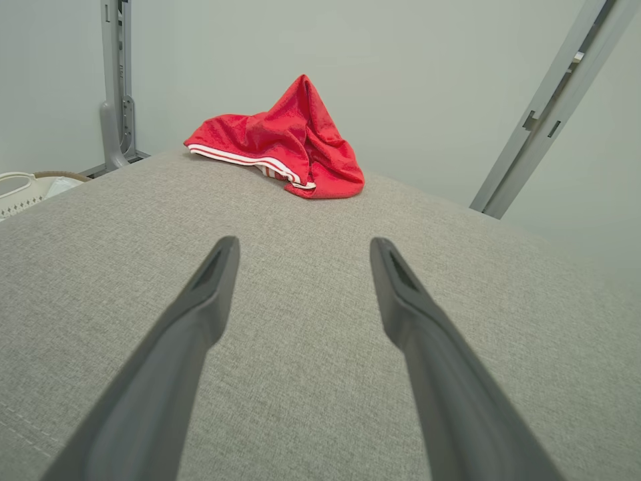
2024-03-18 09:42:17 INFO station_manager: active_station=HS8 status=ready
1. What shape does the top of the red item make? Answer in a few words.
A pointed peak
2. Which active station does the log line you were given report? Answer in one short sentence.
The active station is HS8.
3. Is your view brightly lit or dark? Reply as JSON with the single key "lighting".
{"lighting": "bright"}
4. How far does point (533, 214) sit from the garment at (282, 139)?
Straight line: 65.5 centimeters.
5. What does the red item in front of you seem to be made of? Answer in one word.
Fabric
6. Where along the depth axis is the garment at (282, 139), counting from the camera?
The garment at (282, 139) sits about 39.7 centimeters away.
7. At what distance from the camera does point (581, 341) appear?
It's roughly 29.9 centimeters from the lens.
8. For point (204, 229) and point (533, 214), which is farther from the camera?
Point (533, 214) is the more distant one.
